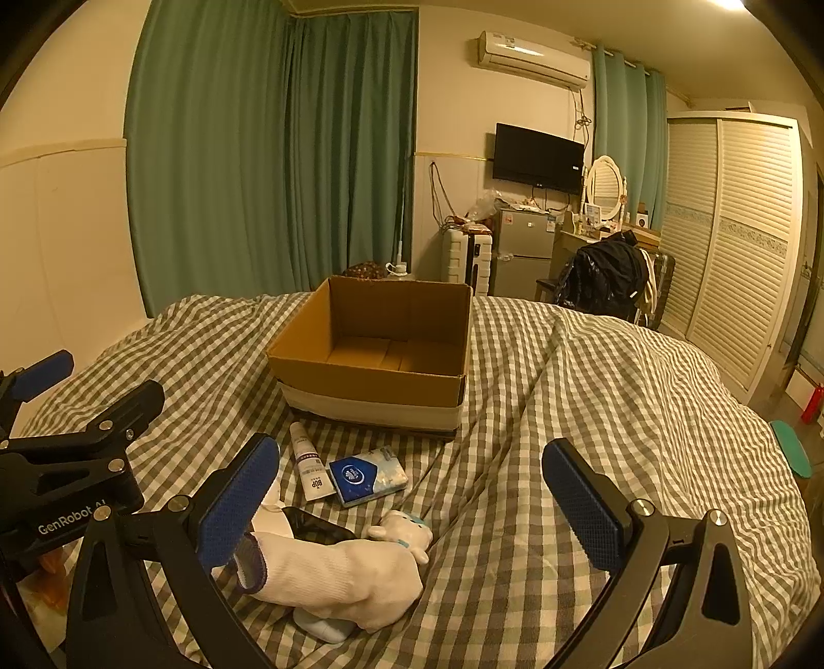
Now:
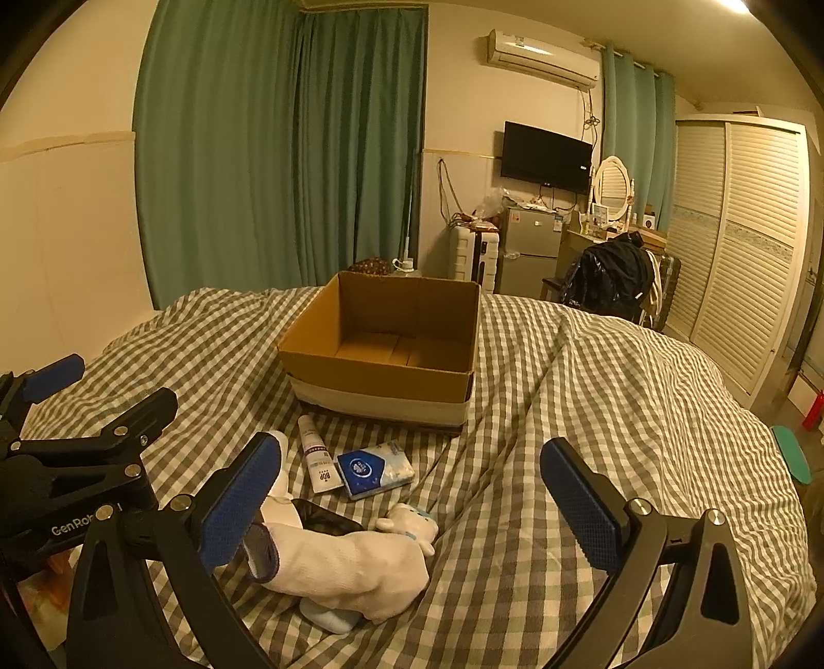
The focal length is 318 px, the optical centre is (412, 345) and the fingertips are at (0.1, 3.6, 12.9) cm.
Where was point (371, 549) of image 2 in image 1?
[361, 558]
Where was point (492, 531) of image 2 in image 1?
[487, 538]
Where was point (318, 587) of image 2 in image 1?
[308, 598]
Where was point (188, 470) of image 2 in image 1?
[179, 479]
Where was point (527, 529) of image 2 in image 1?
[522, 536]
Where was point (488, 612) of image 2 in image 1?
[482, 623]
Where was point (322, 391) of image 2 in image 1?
[313, 398]
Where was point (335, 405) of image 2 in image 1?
[326, 411]
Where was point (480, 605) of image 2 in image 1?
[474, 616]
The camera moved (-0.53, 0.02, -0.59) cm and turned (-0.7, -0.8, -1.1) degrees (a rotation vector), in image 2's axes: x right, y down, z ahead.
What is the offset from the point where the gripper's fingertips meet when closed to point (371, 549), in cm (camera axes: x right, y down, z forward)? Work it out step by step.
In image 1: (361, 558)
Lens distortion: too large to triangulate
Estimated depth ~ 17.6 cm
Right of the camera ~ -2.7 cm
Down from the camera ~ 13.3 cm
From the fingertips = (right, down, depth) - fingertips = (-2.7, 13.3, 17.6) - (0.1, 3.6, 12.9) = (-2.8, 9.7, 4.7) cm
Would the fingertips close on that exact spot? no
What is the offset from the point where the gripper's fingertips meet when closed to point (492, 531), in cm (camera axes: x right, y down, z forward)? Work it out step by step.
In image 1: (487, 538)
Lens distortion: too large to triangulate
Estimated depth ~ 19.1 cm
Right of the camera ~ 5.6 cm
Down from the camera ~ 13.1 cm
From the fingertips = (right, down, depth) - fingertips = (5.6, 13.1, 19.1) - (0.1, 3.6, 12.9) = (5.5, 9.5, 6.2) cm
Would the fingertips close on that exact spot? no
